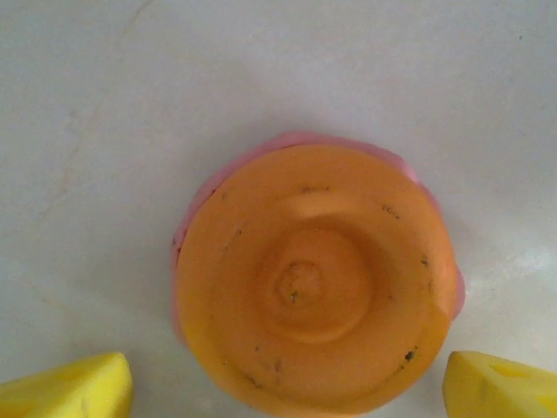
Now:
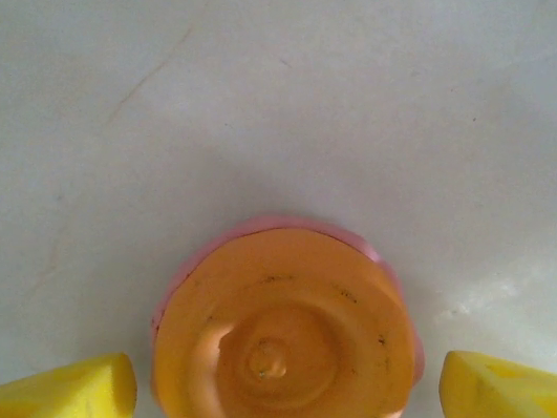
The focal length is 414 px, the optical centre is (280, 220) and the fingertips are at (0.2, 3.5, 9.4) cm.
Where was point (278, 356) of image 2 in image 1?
[311, 280]
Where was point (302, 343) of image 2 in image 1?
[336, 268]
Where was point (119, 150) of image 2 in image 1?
[137, 63]
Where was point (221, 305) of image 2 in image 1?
[252, 217]
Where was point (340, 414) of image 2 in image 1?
[376, 344]
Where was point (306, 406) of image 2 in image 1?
[339, 339]
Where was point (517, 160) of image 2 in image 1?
out of view
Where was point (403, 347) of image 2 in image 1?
[447, 269]
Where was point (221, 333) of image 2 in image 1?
[251, 248]
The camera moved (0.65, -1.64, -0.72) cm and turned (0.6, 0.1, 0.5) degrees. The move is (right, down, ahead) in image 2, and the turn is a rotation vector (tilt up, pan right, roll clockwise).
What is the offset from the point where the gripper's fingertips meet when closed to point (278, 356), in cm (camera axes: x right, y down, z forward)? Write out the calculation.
Match in image 1: (311, 280)
Lens distortion: small
Without the rotation = (311, 280) rotated by (-0.6, -0.1, -0.5) degrees = (311, 284)
Shift in y = 284 - 356 = -72 px
Pixels from centre = 284 - 220 = 64 px
Depth = (focal length * move down - pixels from centre * move ahead) / shift = (414 * (-1.64) - 64 * (-0.72)) / (-72) = (-678.96 - (-46.08)) / (-72) = -632.88 / (-72) = 8.8 cm
Right of the camera = (x - centre x) * depth / focal length = (278 - 280) * 8.8 / 414 = 0.0 cm
Down from the camera = (y - centre y) * depth / focal length = (356 - 220) * 8.8 / 414 = 2.9 cm
From the fingertips = (right, down, depth) - fingertips = (0.0, 2.9, 8.8) - (0.2, 3.5, 9.4) = (-0.2, -0.6, -0.6) cm
Would closing now pinch that exact spot? yes
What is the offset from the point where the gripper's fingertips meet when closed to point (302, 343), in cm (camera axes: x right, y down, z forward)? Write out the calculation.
Match in image 1: (336, 268)
Lens distortion: small
Without the rotation = (336, 268) rotated by (-0.6, -0.1, -0.5) degrees = (336, 272)
Shift in y = 272 - 343 = -71 px
Pixels from centre = 272 - 220 = 52 px
Depth = (focal length * move down - pixels from centre * move ahead) / shift = (414 * (-1.64) - 52 * (-0.72)) / (-71) = (-678.96 - (-37.44)) / (-71) = -641.52 / (-71) = 9.0 cm
Right of the camera = (x - centre x) * depth / focal length = (302 - 280) * 9.0 / 414 = 0.5 cm
Down from the camera = (y - centre y) * depth / focal length = (343 - 220) * 9.0 / 414 = 2.7 cm
From the fingertips = (right, down, depth) - fingertips = (0.5, 2.7, 9.0) - (0.2, 3.5, 9.4) = (0.3, -0.8, -0.4) cm
Would closing now pinch that exact spot? yes
